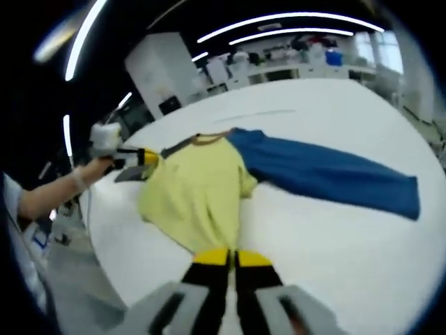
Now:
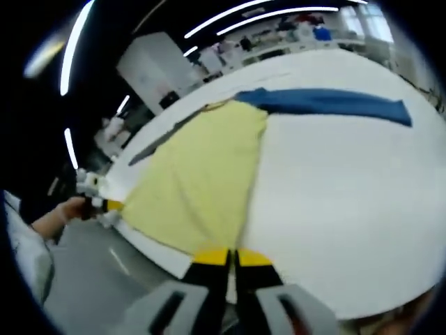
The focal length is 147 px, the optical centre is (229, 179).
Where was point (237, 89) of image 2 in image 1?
[234, 122]
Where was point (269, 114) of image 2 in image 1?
[258, 181]
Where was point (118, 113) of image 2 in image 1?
[118, 107]
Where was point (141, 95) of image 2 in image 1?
[142, 95]
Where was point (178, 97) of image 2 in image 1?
[179, 104]
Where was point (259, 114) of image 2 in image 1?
[246, 178]
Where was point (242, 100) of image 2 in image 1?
[234, 143]
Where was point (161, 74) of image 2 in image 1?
[166, 76]
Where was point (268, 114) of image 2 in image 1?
[257, 180]
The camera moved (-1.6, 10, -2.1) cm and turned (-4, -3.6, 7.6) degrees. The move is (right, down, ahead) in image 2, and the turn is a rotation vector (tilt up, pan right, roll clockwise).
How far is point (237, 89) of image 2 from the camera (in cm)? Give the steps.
In image 1: (234, 122)
Lens distortion: too large to triangulate
Depth by eye ≈ 45.9 cm
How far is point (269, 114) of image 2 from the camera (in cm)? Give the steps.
In image 1: (258, 181)
Lens distortion: too large to triangulate
Depth by eye ≈ 24.6 cm
